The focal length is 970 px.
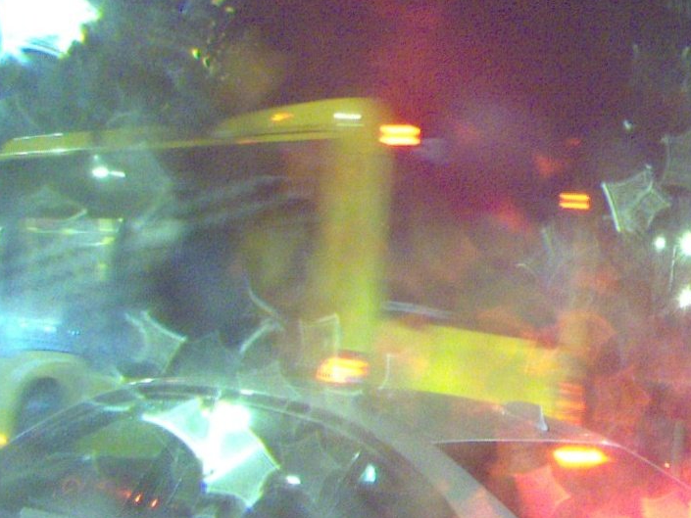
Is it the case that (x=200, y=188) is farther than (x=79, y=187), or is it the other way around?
(x=79, y=187)

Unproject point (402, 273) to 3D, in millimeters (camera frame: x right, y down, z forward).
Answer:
(338, 79, 5825)

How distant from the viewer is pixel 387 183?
5.82 metres

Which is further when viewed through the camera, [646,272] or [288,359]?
[646,272]

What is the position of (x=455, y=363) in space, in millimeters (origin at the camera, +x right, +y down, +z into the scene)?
(684, 630, 6123)

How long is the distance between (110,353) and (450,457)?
19.4 ft

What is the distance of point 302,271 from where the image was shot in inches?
254

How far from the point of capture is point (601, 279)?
729cm

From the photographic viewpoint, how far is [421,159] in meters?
5.94

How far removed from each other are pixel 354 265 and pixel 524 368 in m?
1.55

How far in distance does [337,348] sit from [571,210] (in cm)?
221

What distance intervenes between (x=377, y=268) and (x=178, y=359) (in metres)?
1.88

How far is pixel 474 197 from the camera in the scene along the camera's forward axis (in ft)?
20.3

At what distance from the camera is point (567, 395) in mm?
6988

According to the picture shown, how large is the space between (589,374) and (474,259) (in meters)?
1.62

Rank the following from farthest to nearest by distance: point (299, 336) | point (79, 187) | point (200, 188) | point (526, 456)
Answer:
point (79, 187) → point (200, 188) → point (299, 336) → point (526, 456)

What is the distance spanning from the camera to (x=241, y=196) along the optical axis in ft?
22.1

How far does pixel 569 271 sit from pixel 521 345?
765 mm

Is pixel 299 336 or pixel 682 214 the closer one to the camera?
pixel 299 336

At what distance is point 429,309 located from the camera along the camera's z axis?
19.7 ft

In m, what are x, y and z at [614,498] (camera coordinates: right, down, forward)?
(0.81, 0.70, 2.84)

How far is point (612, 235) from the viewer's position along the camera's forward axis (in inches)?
288

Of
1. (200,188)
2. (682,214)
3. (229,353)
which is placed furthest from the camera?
(682,214)
